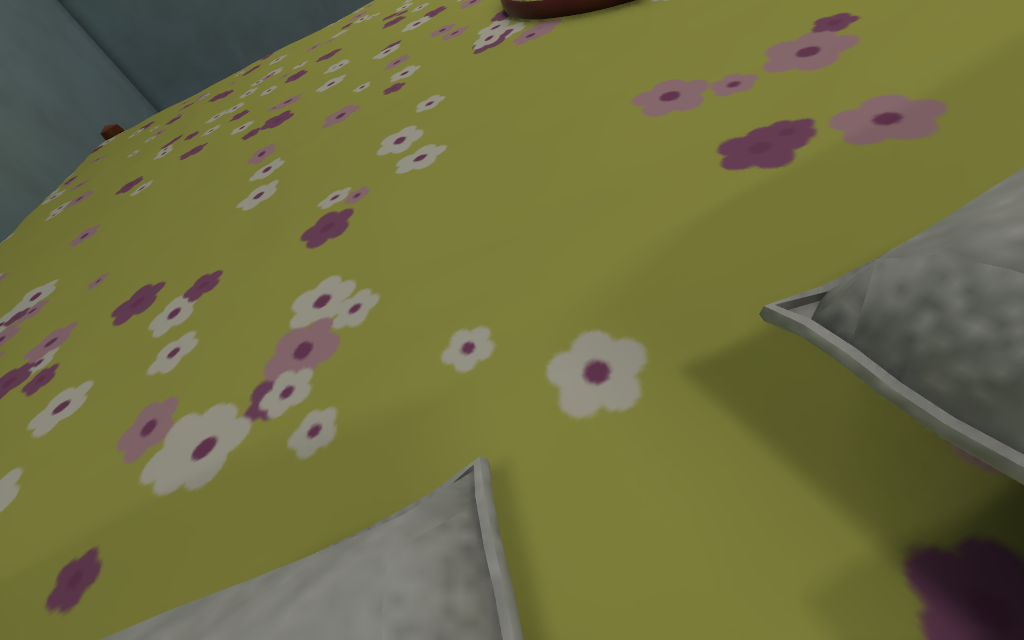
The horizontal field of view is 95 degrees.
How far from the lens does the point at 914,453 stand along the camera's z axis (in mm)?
142

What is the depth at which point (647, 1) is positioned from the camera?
1.603 ft

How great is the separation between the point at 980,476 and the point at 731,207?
0.493 ft

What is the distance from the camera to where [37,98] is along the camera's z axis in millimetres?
1199

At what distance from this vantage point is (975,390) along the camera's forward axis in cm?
8.3

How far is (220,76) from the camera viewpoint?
1.756 m

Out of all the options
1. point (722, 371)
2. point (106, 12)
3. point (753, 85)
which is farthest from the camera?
point (106, 12)

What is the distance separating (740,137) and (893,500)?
0.719 ft

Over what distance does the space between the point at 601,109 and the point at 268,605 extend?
0.367 meters

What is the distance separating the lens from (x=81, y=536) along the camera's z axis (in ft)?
0.808

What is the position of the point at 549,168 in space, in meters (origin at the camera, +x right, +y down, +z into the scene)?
(0.026, -0.107, 0.330)

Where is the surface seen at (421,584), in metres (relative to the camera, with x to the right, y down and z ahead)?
(-0.016, 0.048, 0.085)

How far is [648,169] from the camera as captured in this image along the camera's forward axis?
29.1 centimetres

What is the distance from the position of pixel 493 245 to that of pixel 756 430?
0.182 metres

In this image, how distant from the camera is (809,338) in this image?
0.343 ft

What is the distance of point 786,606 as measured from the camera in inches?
5.09

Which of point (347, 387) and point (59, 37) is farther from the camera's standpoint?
point (59, 37)

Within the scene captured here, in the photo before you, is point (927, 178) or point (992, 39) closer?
point (927, 178)

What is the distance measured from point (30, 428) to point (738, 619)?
0.462 m

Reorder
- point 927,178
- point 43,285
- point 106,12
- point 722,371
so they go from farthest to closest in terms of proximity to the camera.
point 106,12 → point 43,285 → point 927,178 → point 722,371

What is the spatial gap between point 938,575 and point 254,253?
45.7cm

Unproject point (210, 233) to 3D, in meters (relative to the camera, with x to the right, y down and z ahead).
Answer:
(-0.308, -0.088, 0.478)

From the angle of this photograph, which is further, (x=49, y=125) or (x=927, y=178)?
(x=49, y=125)
